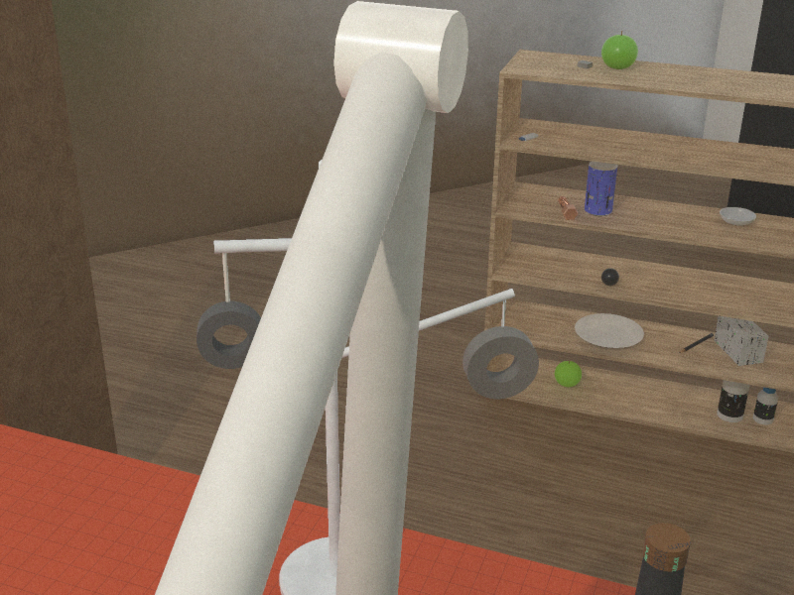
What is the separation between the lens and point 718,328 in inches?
101.25

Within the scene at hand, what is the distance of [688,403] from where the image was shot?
265.2 cm

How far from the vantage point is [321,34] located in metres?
3.407

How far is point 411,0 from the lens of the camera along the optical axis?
3501 mm

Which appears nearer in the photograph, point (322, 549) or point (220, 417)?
point (322, 549)

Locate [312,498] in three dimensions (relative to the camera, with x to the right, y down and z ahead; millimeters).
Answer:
(-190, 451, 2322)

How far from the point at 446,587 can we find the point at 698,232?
1.500 m

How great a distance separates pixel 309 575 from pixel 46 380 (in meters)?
1.064

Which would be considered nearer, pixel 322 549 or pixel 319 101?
pixel 322 549

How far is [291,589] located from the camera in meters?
1.060

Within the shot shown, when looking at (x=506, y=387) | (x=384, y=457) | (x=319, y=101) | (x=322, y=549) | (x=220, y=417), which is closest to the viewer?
(x=384, y=457)

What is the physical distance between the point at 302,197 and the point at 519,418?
4.554ft

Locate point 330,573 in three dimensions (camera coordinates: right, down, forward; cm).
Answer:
(-6.9, 28.7, 107.7)

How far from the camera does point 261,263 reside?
3353 millimetres

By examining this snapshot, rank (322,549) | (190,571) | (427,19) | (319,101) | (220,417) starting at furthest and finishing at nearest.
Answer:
(319,101) > (220,417) > (322,549) > (427,19) > (190,571)

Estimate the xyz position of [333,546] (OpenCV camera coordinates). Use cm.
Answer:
(-6.4, 25.5, 105.7)

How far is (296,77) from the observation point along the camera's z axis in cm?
343.4

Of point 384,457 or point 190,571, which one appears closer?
point 190,571

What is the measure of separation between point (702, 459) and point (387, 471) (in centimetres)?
195.3

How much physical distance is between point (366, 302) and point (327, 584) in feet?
1.720

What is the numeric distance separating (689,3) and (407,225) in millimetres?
3780

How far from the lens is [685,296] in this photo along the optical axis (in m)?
2.450

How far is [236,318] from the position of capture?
2.956 feet
